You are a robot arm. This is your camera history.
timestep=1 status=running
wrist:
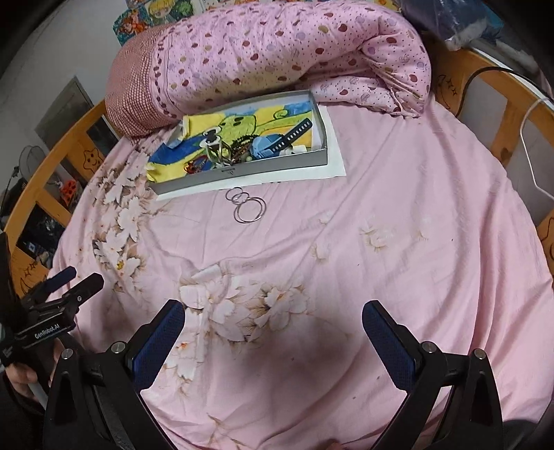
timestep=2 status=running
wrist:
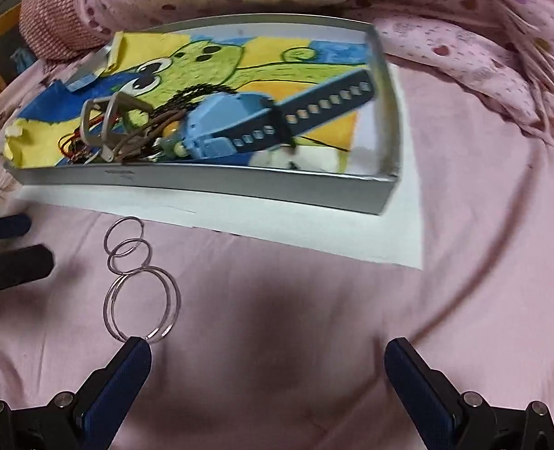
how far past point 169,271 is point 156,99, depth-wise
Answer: 8.9 centimetres
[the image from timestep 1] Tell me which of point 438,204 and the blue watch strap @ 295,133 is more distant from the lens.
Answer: The blue watch strap @ 295,133
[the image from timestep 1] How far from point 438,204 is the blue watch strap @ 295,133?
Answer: 23.5 centimetres
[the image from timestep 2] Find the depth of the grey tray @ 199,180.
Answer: 15.7 centimetres
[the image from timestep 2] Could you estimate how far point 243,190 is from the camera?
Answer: 16.2 centimetres
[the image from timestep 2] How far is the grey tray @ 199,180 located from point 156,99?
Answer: 14.3 centimetres
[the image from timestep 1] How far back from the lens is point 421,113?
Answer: 32.2 centimetres
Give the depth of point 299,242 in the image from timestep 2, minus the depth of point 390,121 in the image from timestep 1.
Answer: -18.7 centimetres
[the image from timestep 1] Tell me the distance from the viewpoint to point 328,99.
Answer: 40.2 centimetres
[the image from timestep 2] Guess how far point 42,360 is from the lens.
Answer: 11.5 centimetres
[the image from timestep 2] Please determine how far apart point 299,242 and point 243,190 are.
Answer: 4.5 centimetres
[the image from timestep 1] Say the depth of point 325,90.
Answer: 39.6 centimetres
